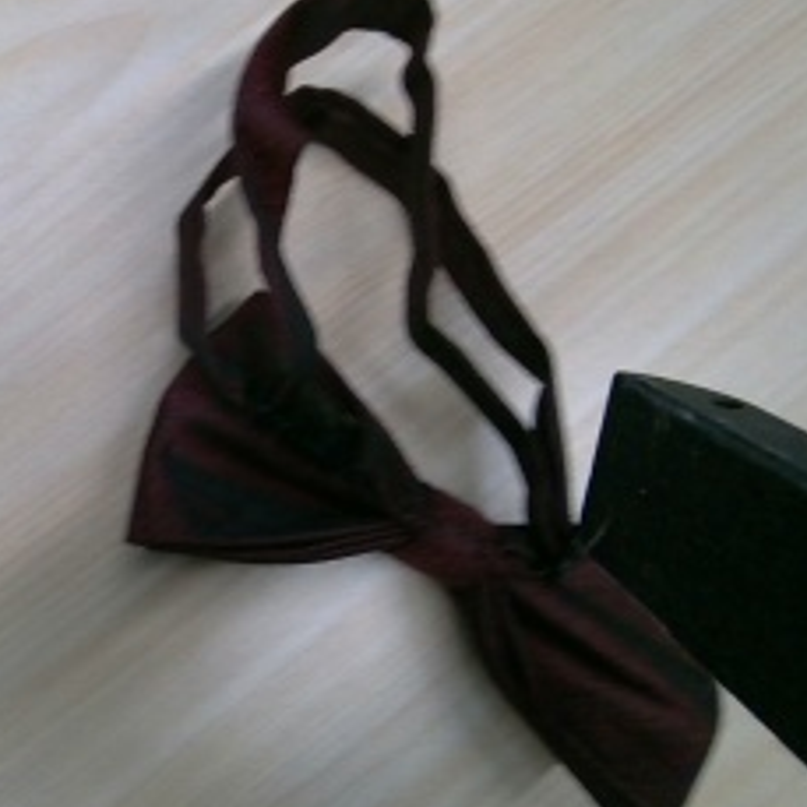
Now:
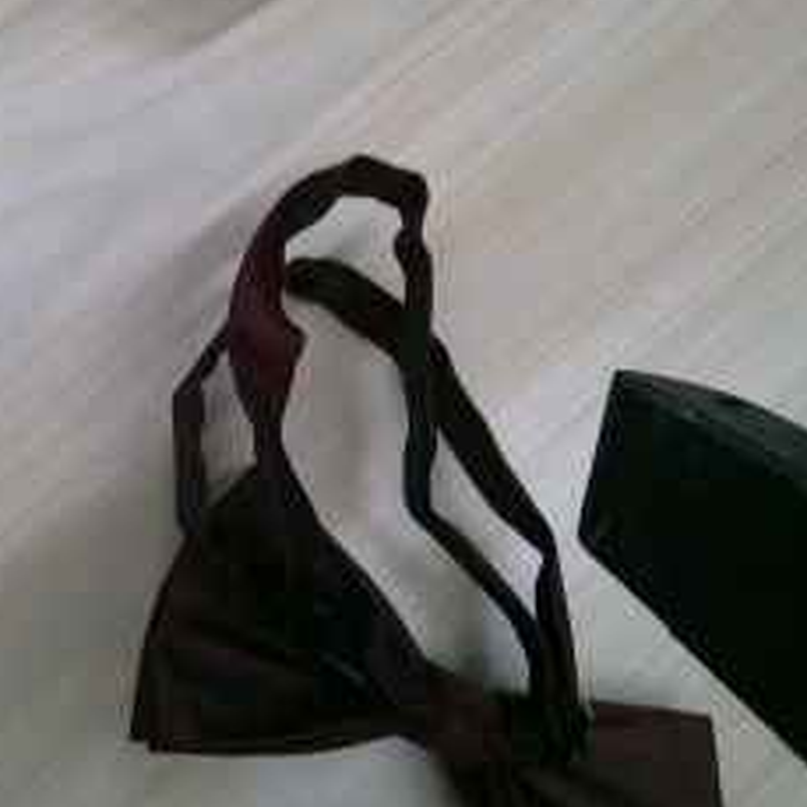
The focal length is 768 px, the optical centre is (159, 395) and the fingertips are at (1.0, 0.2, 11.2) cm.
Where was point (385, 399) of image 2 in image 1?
[389, 240]
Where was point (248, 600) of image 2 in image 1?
[247, 408]
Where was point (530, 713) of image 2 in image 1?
[523, 530]
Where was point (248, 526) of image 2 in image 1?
[249, 345]
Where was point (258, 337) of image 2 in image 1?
[261, 131]
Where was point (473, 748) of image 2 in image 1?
[466, 557]
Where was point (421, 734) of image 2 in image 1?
[414, 545]
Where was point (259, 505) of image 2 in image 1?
[260, 325]
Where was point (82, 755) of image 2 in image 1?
[77, 576]
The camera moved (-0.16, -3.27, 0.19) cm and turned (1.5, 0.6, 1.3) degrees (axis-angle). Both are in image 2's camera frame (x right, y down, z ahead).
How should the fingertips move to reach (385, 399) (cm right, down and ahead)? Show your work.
In image 1: (389, 240)
Lens distortion: small
Without the rotation = (389, 240) rotated by (-1.5, -0.6, -1.3) degrees = (376, 256)
Shift in y = 256 - 399 = -143 px
Pixels from centre = 256 - 395 = -139 px
Depth = (focal length × move down - pixels from centre × move ahead) / shift = (768 × (-3.27) - (-139) × 0.19) / (-143) = (-2511.36 - (-26.41)) / (-143) = -2484.95 / (-143) = 17.4 cm
Right of the camera = (x - centre x) × depth / focal length = (385 - 159) × 17.4 / 768 = 5.1 cm
Down from the camera = (y - centre y) × depth / focal length = (399 - 395) × 17.4 / 768 = 0.1 cm
Offset = (right, down, depth) - fingertips = (5.1, 0.1, 17.4) - (1.0, 0.2, 11.2) = (4.1, -0.1, 6.2) cm
Between the fingers? no
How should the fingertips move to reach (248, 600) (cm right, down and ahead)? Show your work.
In image 1: (247, 408)
Lens distortion: small
Without the rotation = (247, 408) rotated by (-1.5, -0.6, -1.3) degrees = (239, 426)
Shift in y = 426 - 600 = -174 px
Pixels from centre = 426 - 395 = 31 px
Depth = (focal length × move down - pixels from centre × move ahead) / shift = (768 × (-3.27) - 31 × 0.19) / (-174) = (-2511.36 - 5.89) / (-174) = -2517.25 / (-174) = 14.5 cm
Right of the camera = (x - centre x) × depth / focal length = (248 - 159) × 14.5 / 768 = 1.7 cm
Down from the camera = (y - centre y) × depth / focal length = (600 - 395) × 14.5 / 768 = 3.9 cm
Offset = (right, down, depth) - fingertips = (1.7, 3.9, 14.5) - (1.0, 0.2, 11.2) = (0.7, 3.7, 3.3) cm
Between the fingers? no
